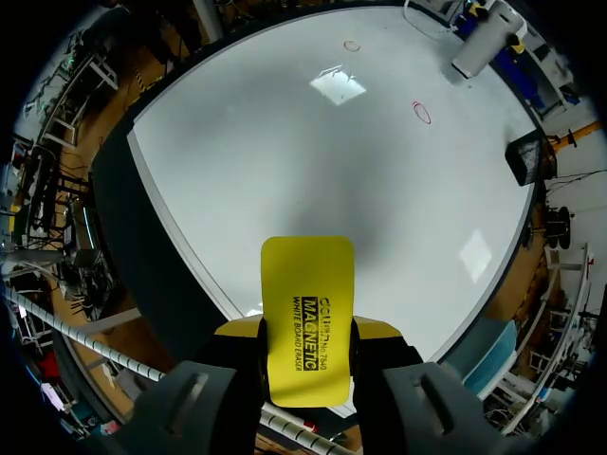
Question: Can you tell if point column 312, row 175 is more than 450 millimetres away from the camera?
[1] Yes [2] No
Answer: 2

Question: Please report the distance between the lens and point column 185, row 253.
[1] 333 millimetres [2] 191 millimetres
Answer: 2

Question: Could you estimate how far point column 410, row 86 is from the camera?
[1] 1009 millimetres [2] 212 millimetres [3] 463 millimetres
Answer: 2

Question: What distance separates point column 367, row 106 from the camera?
[1] 207 millimetres [2] 377 millimetres [3] 688 millimetres
Answer: 1

Question: Can you tell how far point column 390, row 209 is from the camera?
[1] 197 millimetres [2] 427 millimetres
Answer: 1

Question: Depth estimate for point column 361, row 255, please.
[1] 104 millimetres [2] 30 millimetres [3] 56 millimetres [4] 193 millimetres
Answer: 4

Question: Please verify whether the lens is less than 100 millimetres from point column 241, row 131.
[1] Yes [2] No
Answer: 2

Question: I'm wondering how far point column 390, row 209 is from point column 361, row 255.
[1] 37 millimetres [2] 24 millimetres [3] 58 millimetres
Answer: 3

